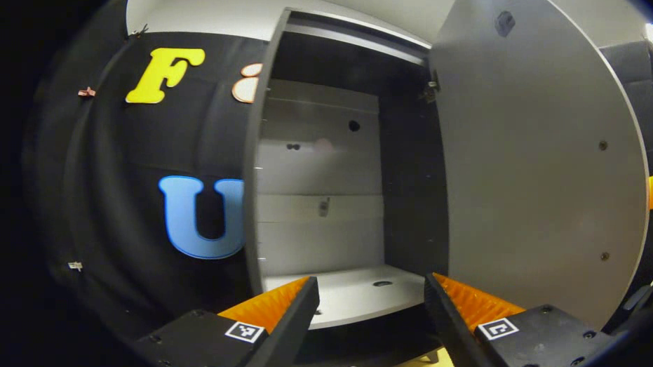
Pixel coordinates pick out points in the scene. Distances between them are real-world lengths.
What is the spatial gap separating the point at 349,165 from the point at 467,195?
357 mm

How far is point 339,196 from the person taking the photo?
2.031ft

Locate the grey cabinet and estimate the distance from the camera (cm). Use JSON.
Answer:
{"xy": [341, 197], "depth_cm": 62.2}

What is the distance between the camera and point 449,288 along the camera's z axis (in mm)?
110

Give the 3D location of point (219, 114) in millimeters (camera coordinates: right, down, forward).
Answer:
(-381, -259, 686)

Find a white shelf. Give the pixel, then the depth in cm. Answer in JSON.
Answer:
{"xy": [355, 295], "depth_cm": 40.5}

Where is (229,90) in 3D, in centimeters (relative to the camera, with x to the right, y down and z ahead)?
(-37.8, -37.8, 71.3)

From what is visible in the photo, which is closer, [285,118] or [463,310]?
[463,310]

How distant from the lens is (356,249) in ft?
2.044

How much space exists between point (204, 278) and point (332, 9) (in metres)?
2.116

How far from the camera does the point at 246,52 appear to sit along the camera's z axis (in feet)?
2.540

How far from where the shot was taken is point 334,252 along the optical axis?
1.972 ft

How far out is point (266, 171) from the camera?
567 millimetres

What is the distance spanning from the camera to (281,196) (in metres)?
0.571

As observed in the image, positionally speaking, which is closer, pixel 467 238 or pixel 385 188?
pixel 467 238

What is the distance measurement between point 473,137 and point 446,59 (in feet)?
0.701

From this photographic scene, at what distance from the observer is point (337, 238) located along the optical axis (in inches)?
23.90

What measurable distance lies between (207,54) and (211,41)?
10.2cm

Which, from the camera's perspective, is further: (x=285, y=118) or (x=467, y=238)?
(x=285, y=118)
